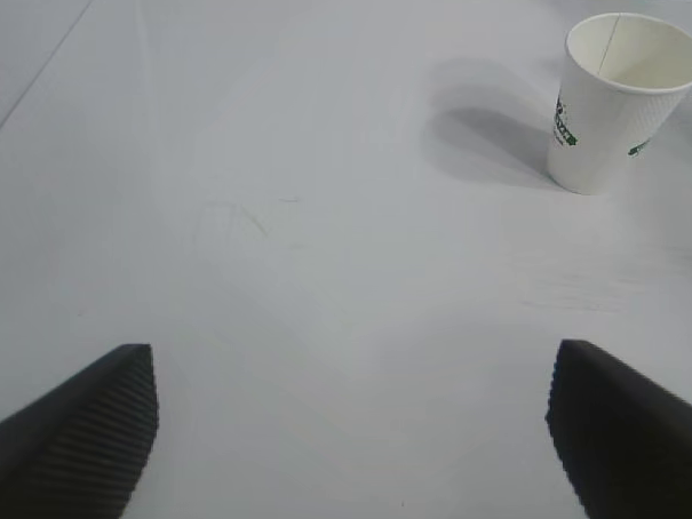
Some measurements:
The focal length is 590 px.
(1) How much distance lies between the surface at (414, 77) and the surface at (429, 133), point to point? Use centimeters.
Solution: 7.8 cm
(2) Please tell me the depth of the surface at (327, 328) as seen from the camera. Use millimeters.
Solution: 413 mm
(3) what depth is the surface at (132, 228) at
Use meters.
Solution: 0.469 m
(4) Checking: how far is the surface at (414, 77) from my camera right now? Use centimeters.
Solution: 56.7 cm
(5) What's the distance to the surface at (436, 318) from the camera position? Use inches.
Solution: 16.3 in
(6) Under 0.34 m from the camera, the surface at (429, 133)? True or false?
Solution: False
